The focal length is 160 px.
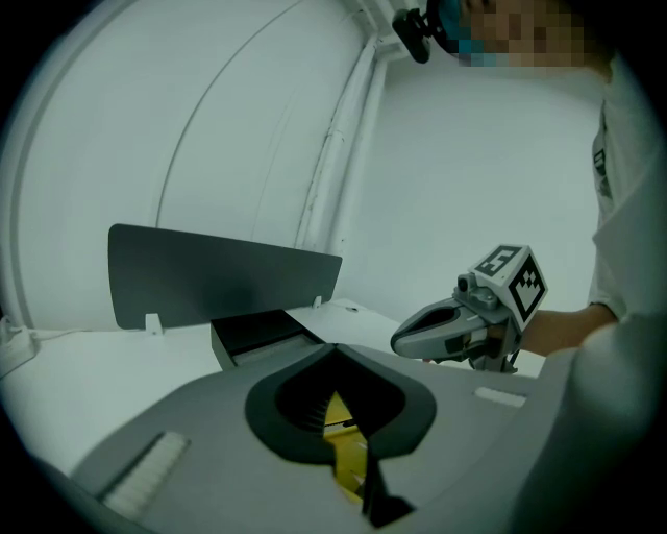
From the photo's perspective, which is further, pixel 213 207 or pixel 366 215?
pixel 366 215

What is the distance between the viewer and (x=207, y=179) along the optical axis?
1.141 feet

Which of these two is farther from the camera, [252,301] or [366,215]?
[366,215]

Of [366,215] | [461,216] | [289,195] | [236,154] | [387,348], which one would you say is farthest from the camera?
[366,215]

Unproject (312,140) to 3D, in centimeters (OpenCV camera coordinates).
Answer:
(-9.6, -55.6, 58.1)

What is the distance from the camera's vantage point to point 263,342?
0.945 feet

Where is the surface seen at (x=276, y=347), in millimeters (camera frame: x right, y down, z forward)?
(-121, 173, 301)

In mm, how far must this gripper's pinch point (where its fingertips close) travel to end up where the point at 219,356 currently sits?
314

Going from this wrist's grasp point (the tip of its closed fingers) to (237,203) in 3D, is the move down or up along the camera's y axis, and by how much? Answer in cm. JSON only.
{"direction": "up", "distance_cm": 25.5}

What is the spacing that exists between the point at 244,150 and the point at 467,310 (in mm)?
664

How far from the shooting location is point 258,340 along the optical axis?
0.942ft

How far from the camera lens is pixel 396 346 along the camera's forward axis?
165 millimetres

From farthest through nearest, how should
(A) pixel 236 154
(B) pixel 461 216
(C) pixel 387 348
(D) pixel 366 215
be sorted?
1. (D) pixel 366 215
2. (B) pixel 461 216
3. (C) pixel 387 348
4. (A) pixel 236 154

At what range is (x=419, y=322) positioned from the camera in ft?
0.611

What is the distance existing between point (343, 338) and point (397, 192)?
84.1cm

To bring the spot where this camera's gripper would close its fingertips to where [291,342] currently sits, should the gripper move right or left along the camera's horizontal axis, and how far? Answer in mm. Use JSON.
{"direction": "left", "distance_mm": 106}

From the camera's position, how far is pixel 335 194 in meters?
0.793

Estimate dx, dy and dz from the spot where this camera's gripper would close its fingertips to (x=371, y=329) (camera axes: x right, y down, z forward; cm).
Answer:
(15.7, 22.3, 54.2)

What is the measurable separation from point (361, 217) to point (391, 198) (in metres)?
0.218

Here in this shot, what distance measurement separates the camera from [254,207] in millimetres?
495

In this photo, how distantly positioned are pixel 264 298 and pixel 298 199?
1.398 ft

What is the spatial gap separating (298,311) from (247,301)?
237mm

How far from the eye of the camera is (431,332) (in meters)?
0.147

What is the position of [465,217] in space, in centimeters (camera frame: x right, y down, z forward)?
(68.6, -25.5, 66.2)

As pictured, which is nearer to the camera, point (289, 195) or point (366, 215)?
point (289, 195)

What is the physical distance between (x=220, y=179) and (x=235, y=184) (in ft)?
0.159

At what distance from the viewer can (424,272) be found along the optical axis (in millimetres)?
770
